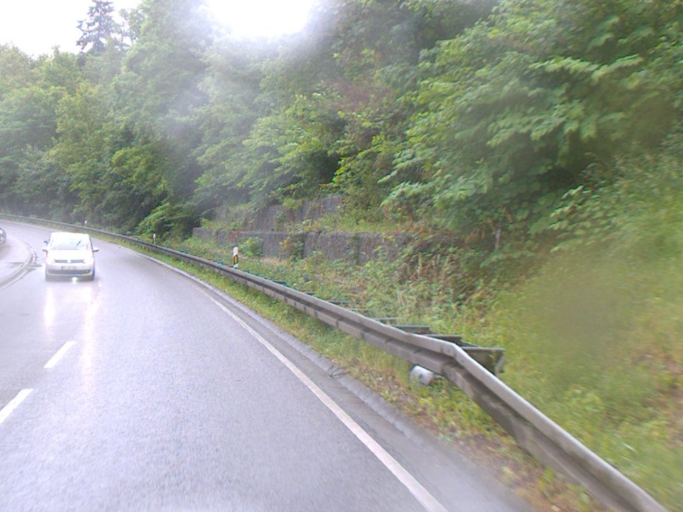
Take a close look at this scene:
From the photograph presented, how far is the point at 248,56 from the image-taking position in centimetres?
4834

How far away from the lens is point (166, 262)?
60288 millimetres

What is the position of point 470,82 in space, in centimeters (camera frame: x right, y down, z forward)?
(211, -272, 1939)

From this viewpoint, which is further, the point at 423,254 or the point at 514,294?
the point at 423,254

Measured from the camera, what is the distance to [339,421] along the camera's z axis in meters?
10.4

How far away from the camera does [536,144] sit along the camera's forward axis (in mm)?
16495

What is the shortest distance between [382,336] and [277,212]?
1110 inches

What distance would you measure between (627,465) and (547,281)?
26.3 feet

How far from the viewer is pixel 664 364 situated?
403 inches

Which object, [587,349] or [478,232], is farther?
[478,232]

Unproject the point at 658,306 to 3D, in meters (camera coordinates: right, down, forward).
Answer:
(3.04, 0.46, 11.54)

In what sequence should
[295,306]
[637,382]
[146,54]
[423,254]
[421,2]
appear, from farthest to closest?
[146,54] > [421,2] > [295,306] > [423,254] > [637,382]

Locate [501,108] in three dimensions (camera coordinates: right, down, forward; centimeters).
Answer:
(229, -203, 1703)

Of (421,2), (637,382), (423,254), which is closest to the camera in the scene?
(637,382)

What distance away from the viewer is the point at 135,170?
71.6 metres

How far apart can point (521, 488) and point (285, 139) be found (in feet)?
96.4

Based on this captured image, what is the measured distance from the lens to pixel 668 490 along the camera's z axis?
21.9ft

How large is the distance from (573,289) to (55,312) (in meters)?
15.1

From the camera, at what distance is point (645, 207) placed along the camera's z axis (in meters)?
13.7

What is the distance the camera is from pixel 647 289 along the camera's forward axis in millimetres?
12264

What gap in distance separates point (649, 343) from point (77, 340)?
415 inches

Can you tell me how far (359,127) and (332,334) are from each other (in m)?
12.3

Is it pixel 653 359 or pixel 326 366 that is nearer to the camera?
pixel 653 359
